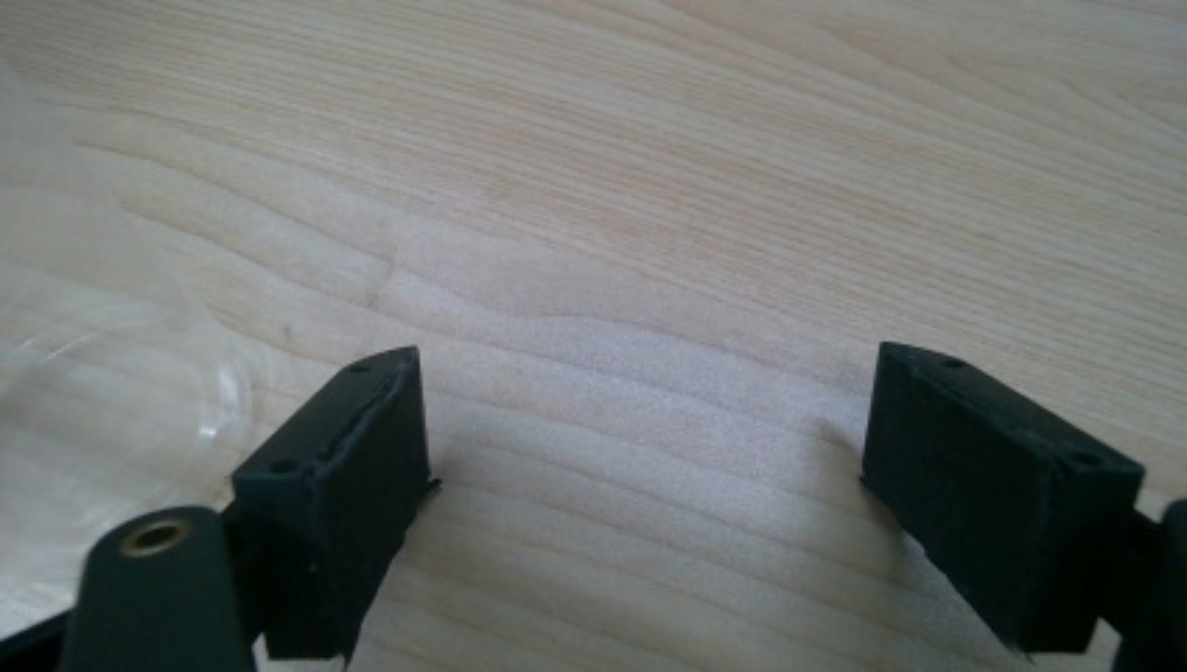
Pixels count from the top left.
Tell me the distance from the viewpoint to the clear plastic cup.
11.0 cm
